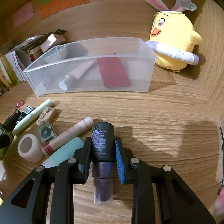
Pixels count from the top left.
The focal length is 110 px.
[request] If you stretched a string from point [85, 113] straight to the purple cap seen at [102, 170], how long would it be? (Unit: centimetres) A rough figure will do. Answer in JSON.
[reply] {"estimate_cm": 10}
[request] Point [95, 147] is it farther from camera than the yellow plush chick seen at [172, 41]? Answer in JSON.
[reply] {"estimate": false}
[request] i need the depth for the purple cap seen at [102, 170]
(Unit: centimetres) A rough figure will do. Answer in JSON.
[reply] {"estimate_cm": 9}
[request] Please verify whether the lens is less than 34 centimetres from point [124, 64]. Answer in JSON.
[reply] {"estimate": true}
